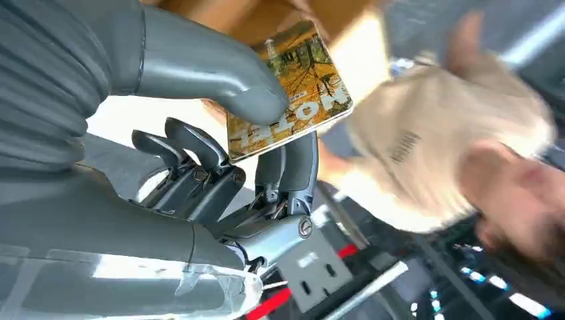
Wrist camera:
Estimate, in the real 3D scene, the distance from pixel [381, 74] to pixel [428, 39]. In centimetres, please. Tell me briefly. -> The distance is about 10.4 cm.
Can you see whether pixel [99, 163] or pixel [381, 74] is farther from the camera? Tell me briefly. -> Pixel [99, 163], by depth.
For this image, determine the depth of pixel [428, 39]. In centimetres, please. Tell me briefly. -> Pixel [428, 39] sits about 51.6 cm away.
From the camera, how far is pixel [385, 64] (centimetres)? Tell me briefly. -> 50.7 cm from the camera.
dist pixel [385, 64] to pixel [99, 163] (centimetres)? Tell me briefly. -> Looks like 133.9 cm.
